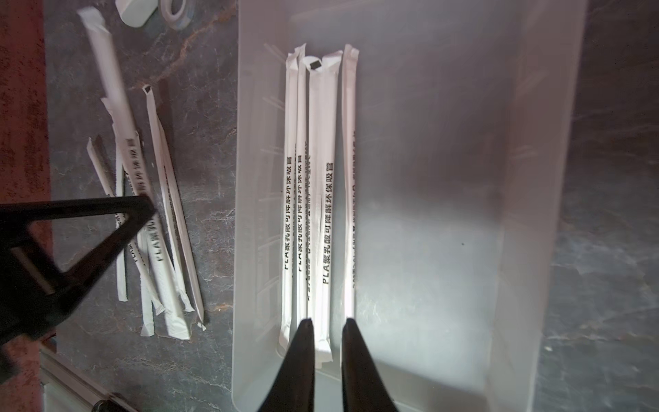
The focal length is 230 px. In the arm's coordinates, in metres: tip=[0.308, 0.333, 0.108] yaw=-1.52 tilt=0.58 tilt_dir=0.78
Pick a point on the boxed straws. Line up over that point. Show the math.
Boxed straws: pixel (328, 179)
Going straight down, the gripper lands at: (374, 267)
Error right in the image ≈ -0.035 m
Error up in the image ≈ 0.065 m
Image right, in the arm's axes = (cos(yaw), sin(yaw)) = (cos(-1.52), sin(-1.52)) = (0.051, -0.999)
Image up, in the arm's axes = (-sin(yaw), cos(yaw)) = (0.999, 0.051)
Move = error right × image right + error up × image up = -0.035 × (0.051, -0.999) + 0.065 × (0.999, 0.051) = (0.063, 0.038) m
Goal = tip + move = (0.308, 0.333) + (0.063, 0.038) = (0.371, 0.371) m
Length of the move = √(0.063² + 0.038²) = 0.074 m
Lined up already (within 0.02 m)? 0.074 ≥ 0.02, so no
